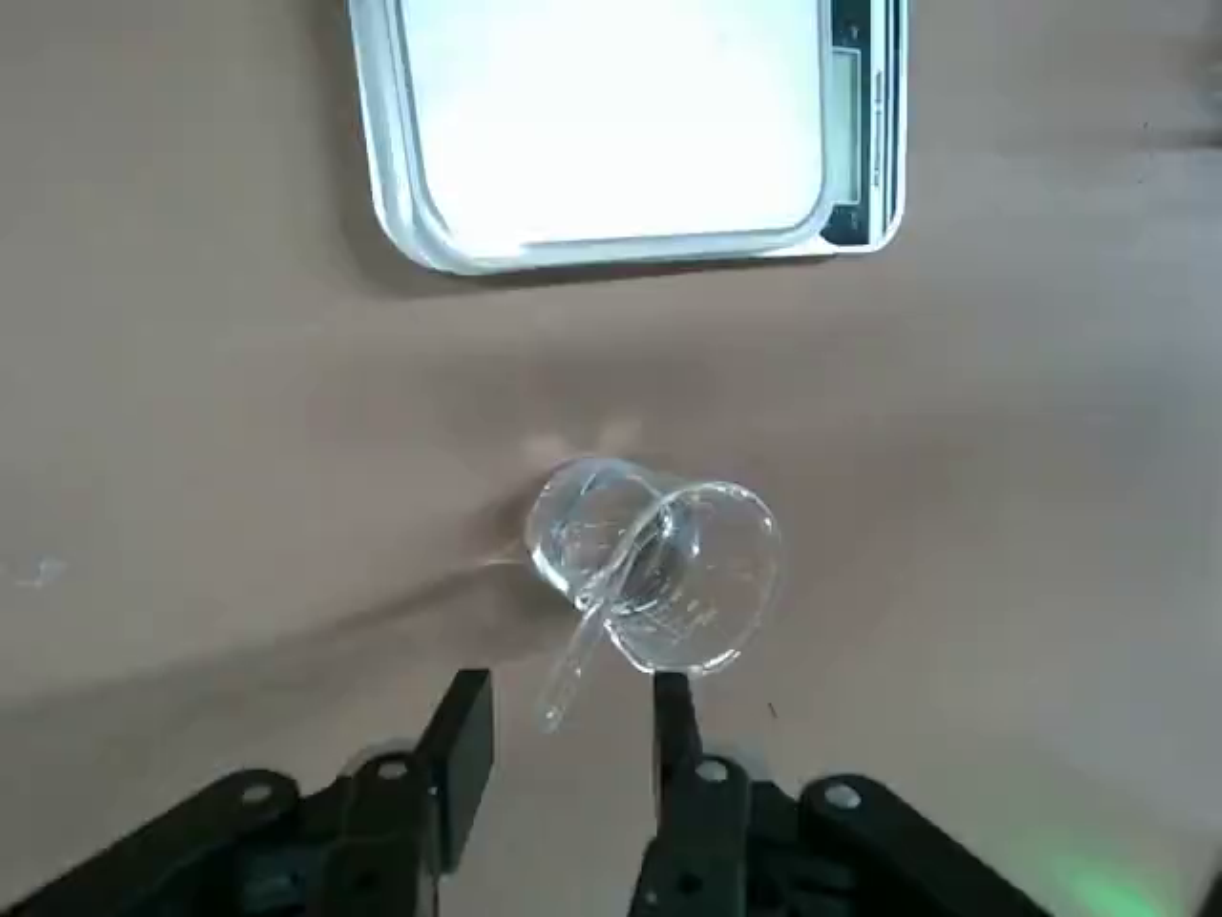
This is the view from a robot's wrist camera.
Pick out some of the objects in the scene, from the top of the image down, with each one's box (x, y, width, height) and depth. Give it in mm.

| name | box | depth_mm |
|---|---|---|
| white digital scale | [349, 0, 558, 275] | 200 |
| clear glass beaker | [525, 457, 258, 275] | 251 |

